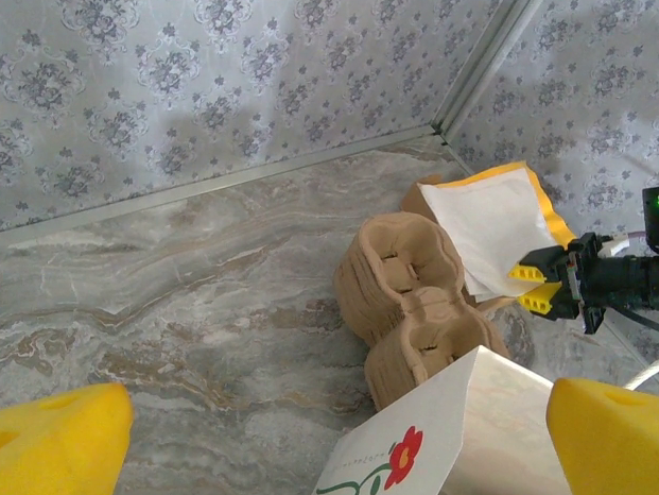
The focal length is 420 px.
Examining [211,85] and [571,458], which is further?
[211,85]

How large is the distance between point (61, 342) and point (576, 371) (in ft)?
2.094

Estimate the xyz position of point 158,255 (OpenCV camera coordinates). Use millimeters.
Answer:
(-205, 9, 499)

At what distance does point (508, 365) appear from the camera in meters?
0.228

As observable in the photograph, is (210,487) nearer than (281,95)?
Yes

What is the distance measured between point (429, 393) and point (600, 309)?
0.324 m

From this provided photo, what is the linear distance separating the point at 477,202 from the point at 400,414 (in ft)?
1.456

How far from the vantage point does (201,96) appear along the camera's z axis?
1.601ft

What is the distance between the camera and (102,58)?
0.392m

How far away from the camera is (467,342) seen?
0.411 metres

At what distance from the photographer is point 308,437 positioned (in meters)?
0.429

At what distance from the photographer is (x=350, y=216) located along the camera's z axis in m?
0.618

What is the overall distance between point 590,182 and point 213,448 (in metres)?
0.675

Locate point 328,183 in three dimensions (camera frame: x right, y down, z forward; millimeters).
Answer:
(-2, -99, 644)

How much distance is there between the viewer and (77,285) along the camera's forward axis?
453 millimetres

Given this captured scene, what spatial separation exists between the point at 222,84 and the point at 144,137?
111mm

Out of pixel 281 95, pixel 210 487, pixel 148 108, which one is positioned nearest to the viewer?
pixel 210 487

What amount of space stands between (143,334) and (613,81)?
28.23 inches

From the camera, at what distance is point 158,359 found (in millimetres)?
432

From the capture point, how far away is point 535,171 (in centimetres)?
74.3

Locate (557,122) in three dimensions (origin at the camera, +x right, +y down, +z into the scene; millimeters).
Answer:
(379, -207, 685)

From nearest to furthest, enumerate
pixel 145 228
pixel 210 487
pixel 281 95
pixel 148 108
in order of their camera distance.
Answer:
pixel 210 487, pixel 148 108, pixel 145 228, pixel 281 95

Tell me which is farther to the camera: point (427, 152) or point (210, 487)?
point (427, 152)
